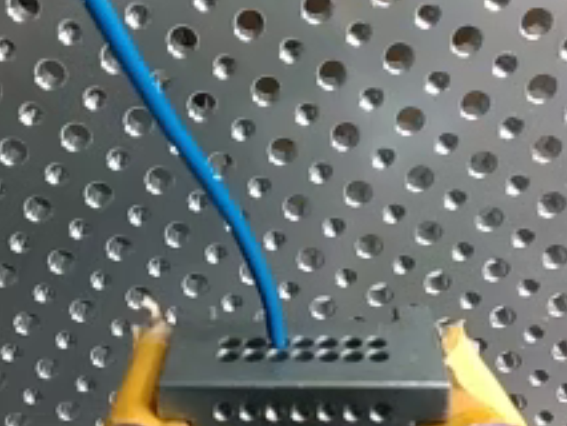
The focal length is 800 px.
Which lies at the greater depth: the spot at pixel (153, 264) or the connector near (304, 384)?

The spot at pixel (153, 264).

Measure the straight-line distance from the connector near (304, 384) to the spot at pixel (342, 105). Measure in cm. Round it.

15 centimeters.

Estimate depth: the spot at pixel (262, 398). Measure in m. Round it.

0.11 meters.

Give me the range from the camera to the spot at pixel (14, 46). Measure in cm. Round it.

23 centimeters.

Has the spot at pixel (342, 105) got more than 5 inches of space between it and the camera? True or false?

True.

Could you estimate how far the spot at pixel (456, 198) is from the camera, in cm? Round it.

26 centimeters.

